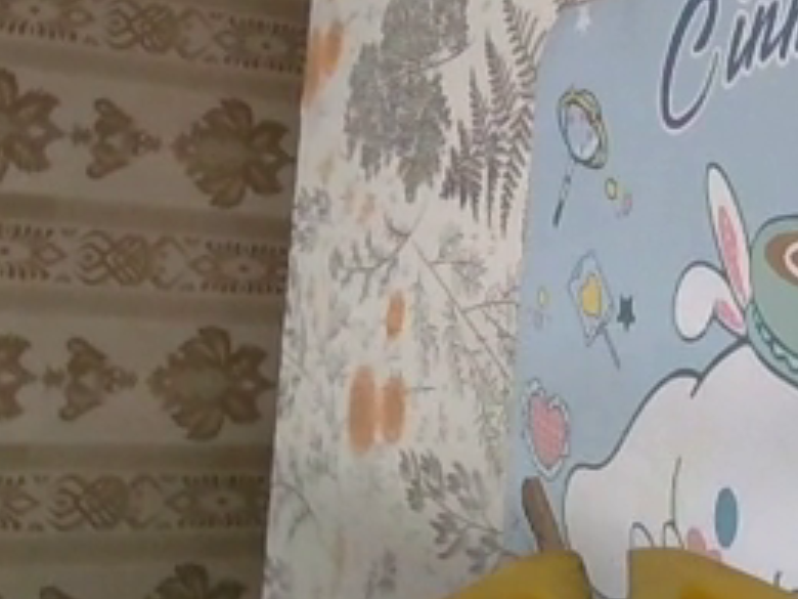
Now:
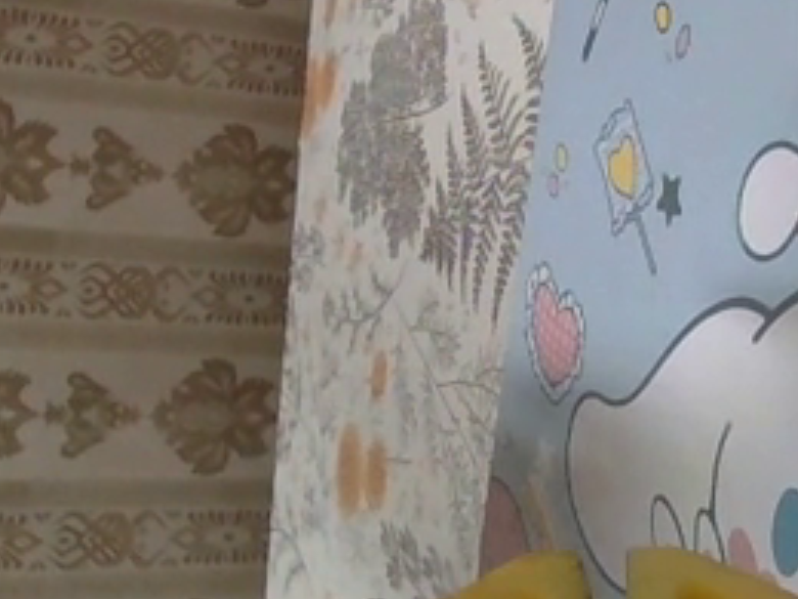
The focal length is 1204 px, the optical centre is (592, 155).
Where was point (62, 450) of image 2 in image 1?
[61, 413]
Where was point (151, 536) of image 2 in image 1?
[147, 499]
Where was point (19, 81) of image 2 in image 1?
[23, 51]
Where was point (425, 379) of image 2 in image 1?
[448, 308]
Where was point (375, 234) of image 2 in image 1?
[390, 183]
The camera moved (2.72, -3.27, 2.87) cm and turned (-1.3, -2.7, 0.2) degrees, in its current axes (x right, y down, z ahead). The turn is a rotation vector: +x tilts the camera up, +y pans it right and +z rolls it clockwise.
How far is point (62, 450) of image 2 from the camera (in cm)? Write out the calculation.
Same point in image 1: (61, 413)
Lens distortion: small
With the camera's turn undone = (61, 413) rotated by (1.3, 2.7, -0.2) degrees = (130, 382)
Disparity in x = 130 - 62 = 68 px
Pixels from centre = 130 - 592 = -462 px
Depth = (focal length * move right - pixels from centre * move ahead) / disparity = (1204 * 2.72 - (-462) * 2.87) / 68 = (3274.88 - (-1325.94)) / 68 = 4600.82 / 68 = 67.7 cm
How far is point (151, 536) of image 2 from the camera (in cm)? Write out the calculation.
Same point in image 1: (147, 499)
Lens distortion: small
With the camera's turn undone = (147, 499) rotated by (1.3, 2.7, -0.2) degrees = (214, 466)
Disparity in y = 466 - 536 = -70 px
Pixels from centre = 466 - 155 = 311 px
Depth = (focal length * move down - pixels from centre * move ahead) / disparity = (1204 * (-3.27) - 311 * 2.87) / (-70) = (-3937.08 - 892.57) / (-70) = -4829.65 / (-70) = 69.0 cm
